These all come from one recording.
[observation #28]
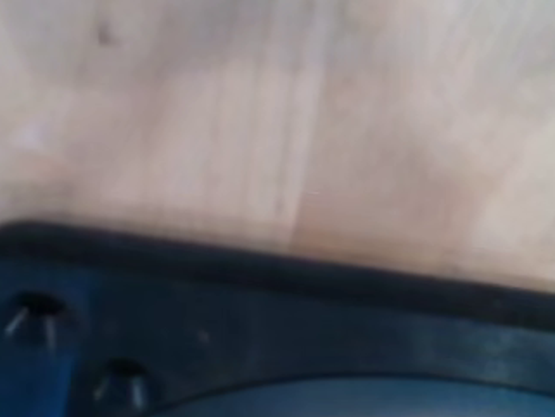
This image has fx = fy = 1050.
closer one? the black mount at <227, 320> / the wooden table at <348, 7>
wooden table

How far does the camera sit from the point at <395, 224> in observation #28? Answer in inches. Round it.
5

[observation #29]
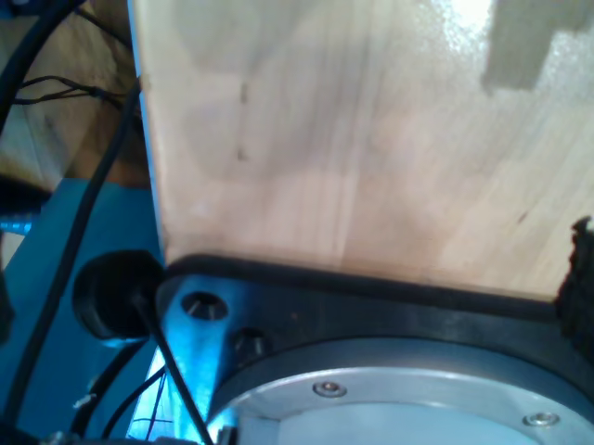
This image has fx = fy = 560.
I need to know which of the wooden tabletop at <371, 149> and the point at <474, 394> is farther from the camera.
point at <474, 394>

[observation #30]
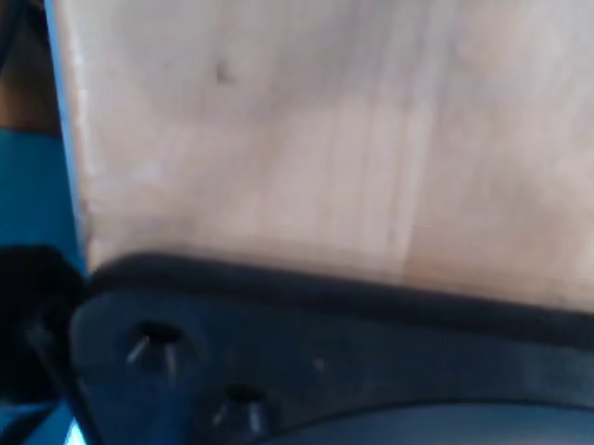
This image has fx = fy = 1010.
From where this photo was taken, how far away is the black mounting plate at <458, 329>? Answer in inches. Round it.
5

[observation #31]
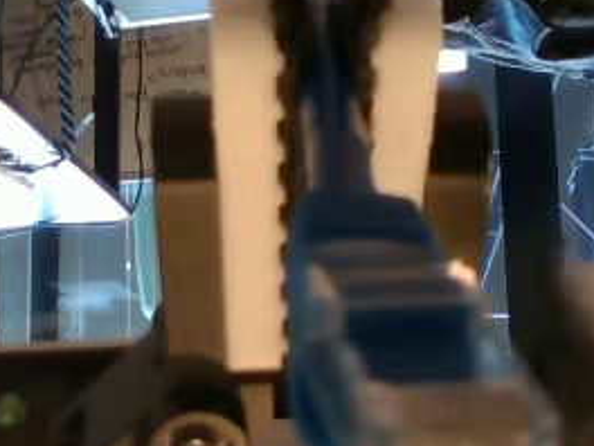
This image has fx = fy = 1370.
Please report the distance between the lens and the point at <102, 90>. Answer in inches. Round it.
92

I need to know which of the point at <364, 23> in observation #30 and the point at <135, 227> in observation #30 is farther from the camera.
point at <135, 227> in observation #30

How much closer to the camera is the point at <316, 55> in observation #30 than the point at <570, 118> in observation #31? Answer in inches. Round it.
98

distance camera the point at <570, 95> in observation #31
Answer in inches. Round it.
104

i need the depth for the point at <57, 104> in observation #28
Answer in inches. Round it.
5

